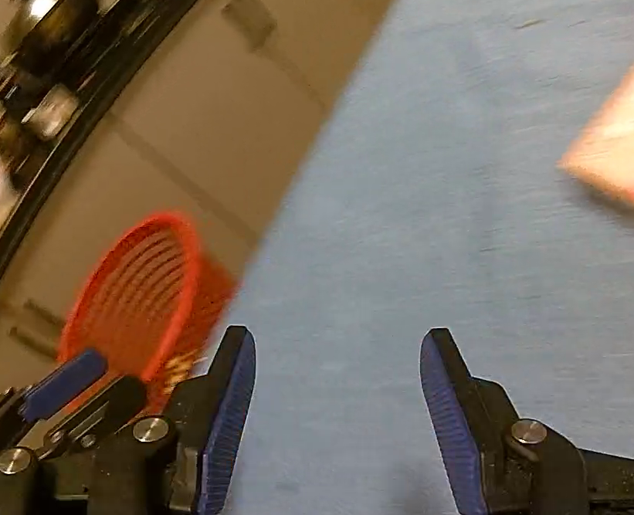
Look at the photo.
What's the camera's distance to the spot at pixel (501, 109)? The camera is 26.6 cm from the spot at pixel (501, 109).
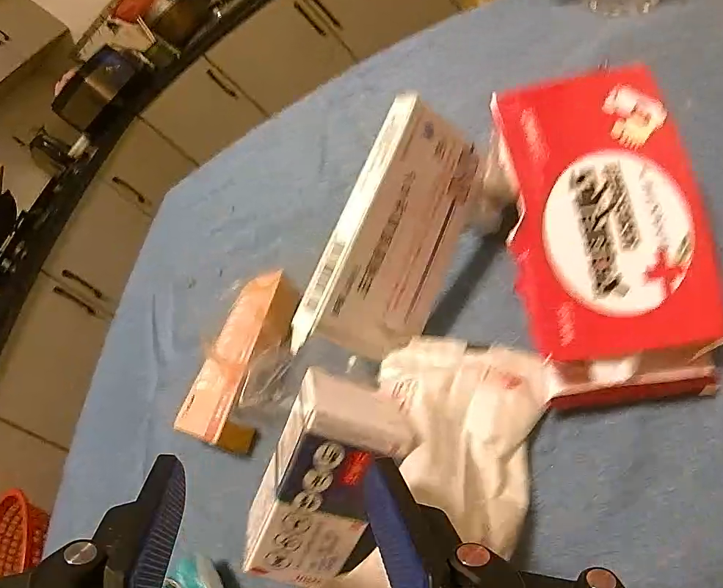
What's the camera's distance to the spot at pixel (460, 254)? The camera is 23.5 cm from the spot at pixel (460, 254).
